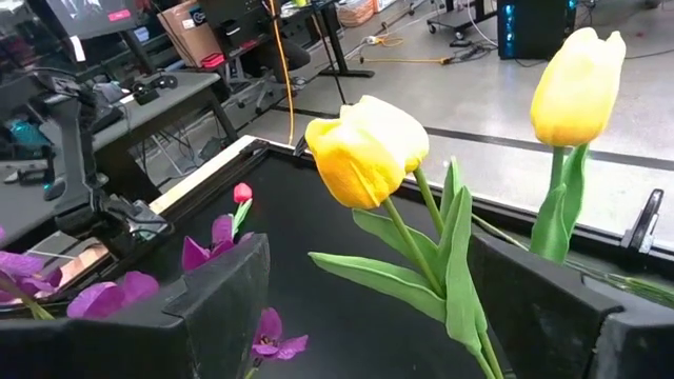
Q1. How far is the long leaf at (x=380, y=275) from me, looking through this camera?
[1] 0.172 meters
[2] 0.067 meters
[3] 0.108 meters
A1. [1] 0.172 meters

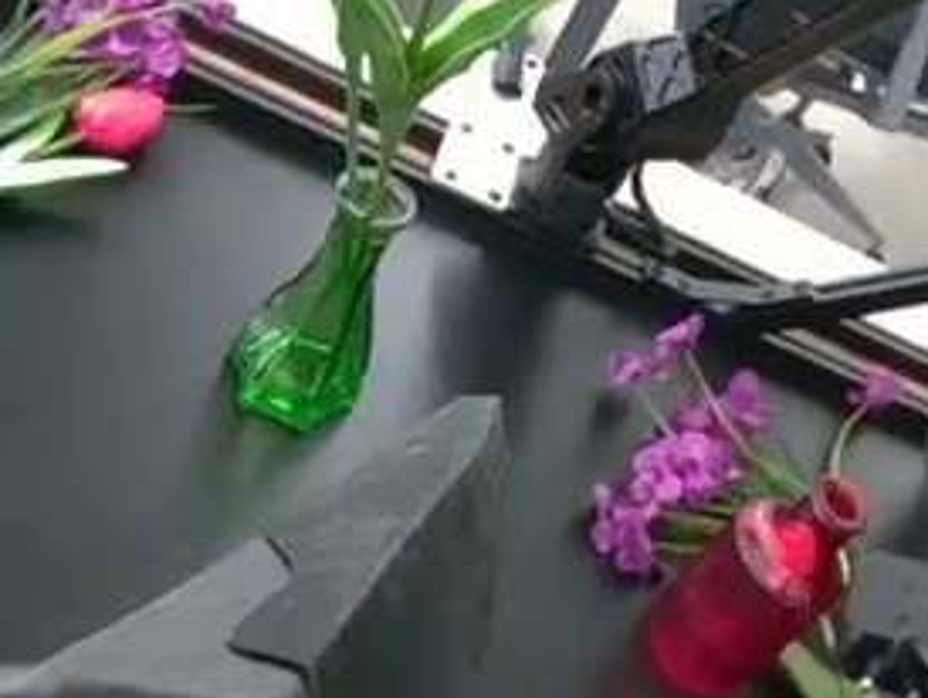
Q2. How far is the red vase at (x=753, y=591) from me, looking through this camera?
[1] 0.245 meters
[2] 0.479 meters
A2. [2] 0.479 meters

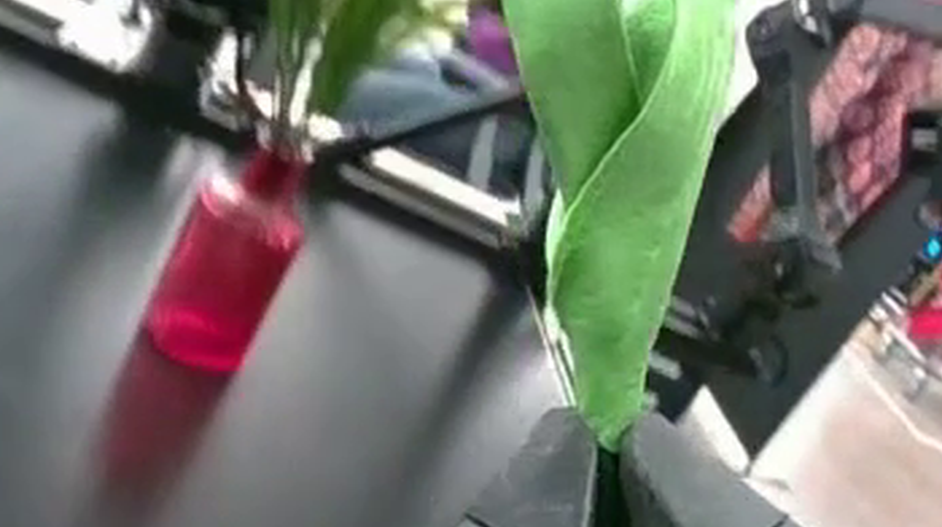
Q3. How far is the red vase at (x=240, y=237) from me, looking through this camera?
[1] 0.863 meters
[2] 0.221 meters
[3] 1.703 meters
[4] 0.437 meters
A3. [4] 0.437 meters

